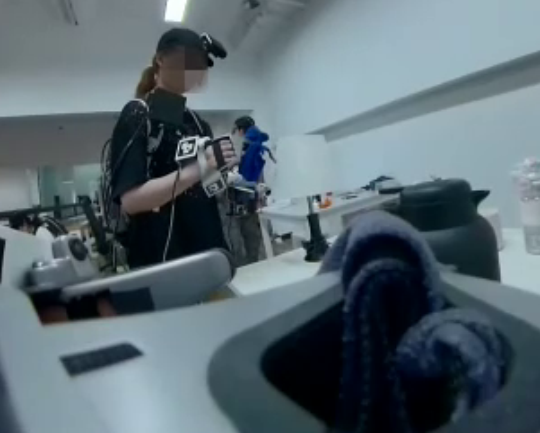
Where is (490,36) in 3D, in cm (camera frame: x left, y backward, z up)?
(-123.8, -98.1, 103.8)

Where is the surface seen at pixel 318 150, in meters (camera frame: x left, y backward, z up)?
(-0.131, -0.766, 0.187)

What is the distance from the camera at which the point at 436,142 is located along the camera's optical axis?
170.2 centimetres

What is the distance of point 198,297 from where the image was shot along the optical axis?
183 mm

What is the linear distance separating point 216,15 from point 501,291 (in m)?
4.188

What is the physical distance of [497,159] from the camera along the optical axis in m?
1.284

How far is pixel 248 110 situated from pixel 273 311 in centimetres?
460.0

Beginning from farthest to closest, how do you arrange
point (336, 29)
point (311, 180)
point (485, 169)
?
point (336, 29), point (485, 169), point (311, 180)

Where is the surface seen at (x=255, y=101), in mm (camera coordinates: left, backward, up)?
(318, -4285, 1797)

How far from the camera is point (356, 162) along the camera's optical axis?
8.727 feet

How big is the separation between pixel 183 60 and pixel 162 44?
99 millimetres

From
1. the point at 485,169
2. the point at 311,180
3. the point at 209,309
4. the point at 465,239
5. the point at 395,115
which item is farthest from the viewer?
the point at 395,115

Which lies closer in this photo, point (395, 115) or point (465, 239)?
point (465, 239)

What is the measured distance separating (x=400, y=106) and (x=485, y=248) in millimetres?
2091

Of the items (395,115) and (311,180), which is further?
(395,115)

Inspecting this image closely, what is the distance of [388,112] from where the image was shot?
2075mm

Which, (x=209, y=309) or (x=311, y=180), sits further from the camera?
(x=311, y=180)

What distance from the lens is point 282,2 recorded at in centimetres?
269.0

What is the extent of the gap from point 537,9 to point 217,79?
418.8 cm

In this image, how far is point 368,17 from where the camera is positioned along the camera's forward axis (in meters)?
1.854

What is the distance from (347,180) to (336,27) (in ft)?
5.431

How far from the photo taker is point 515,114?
42.53 inches

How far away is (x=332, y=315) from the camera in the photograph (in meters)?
0.090
